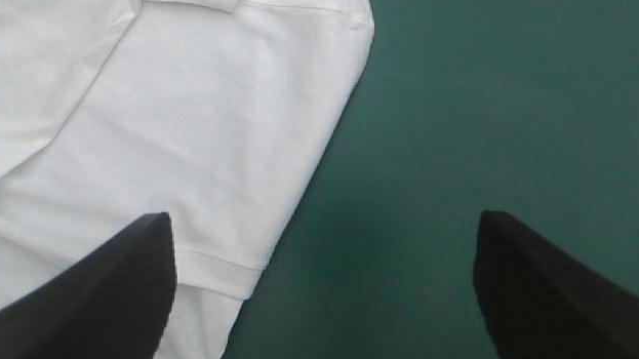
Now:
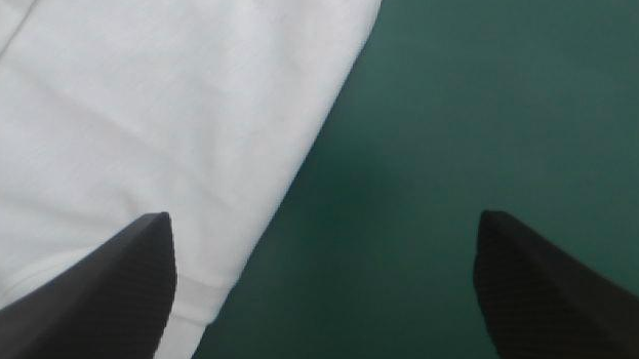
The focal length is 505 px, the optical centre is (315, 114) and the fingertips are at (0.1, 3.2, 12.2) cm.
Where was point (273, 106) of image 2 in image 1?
[290, 128]
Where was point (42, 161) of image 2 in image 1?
[112, 181]
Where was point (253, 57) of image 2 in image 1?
[273, 93]
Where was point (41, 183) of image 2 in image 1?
[111, 198]
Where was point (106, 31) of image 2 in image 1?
[159, 80]
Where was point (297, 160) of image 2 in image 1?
[312, 166]
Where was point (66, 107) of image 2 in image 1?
[130, 139]
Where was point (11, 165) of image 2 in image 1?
[89, 186]
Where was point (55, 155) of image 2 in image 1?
[122, 176]
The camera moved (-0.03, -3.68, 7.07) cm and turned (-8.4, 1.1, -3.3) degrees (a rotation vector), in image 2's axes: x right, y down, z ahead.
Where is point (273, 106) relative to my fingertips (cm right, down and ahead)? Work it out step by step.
In image 1: (290, 128)
Lens distortion: small
Corrected for the turn = (290, 128) rotated by (8.4, -1.1, 3.3) degrees = (281, 52)
Shift in y = 52 - 106 = -54 px
Pixels from centre = 52 - 114 = -62 px
Depth = (focal length × move down - pixels from centre × move ahead) / shift = (505 × (-3.68) - (-62) × 7.07) / (-54) = (-1858.4 - (-438.34)) / (-54) = -1420.06 / (-54) = 26.3 cm
Right of the camera = (x - centre x) × depth / focal length = (273 - 315) × 26.3 / 505 = -2.2 cm
Down from the camera = (y - centre y) × depth / focal length = (106 - 114) × 26.3 / 505 = -0.4 cm
Offset = (right, down, depth) - fingertips = (-2.2, -0.4, 26.3) - (0.1, 3.2, 12.2) = (-2.3, -3.6, 14.1) cm
Between the fingers? no
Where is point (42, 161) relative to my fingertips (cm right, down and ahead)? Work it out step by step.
In image 1: (112, 181)
Lens distortion: small
Corrected for the turn = (112, 181) rotated by (8.4, -1.1, 3.3) degrees = (101, 95)
Shift in y = 95 - 161 = -66 px
Pixels from centre = 95 - 114 = -19 px
Depth = (focal length × move down - pixels from centre × move ahead) / shift = (505 × (-3.68) - (-19) × 7.07) / (-66) = (-1858.4 - (-134.33)) / (-66) = -1724.07 / (-66) = 26.1 cm
Right of the camera ≈ -13.9 cm
Down from the camera ≈ 2.4 cm
Offset = (right, down, depth) - fingertips = (-13.9, 2.4, 26.1) - (0.1, 3.2, 12.2) = (-14.0, -0.8, 13.9) cm
Between the fingers? no
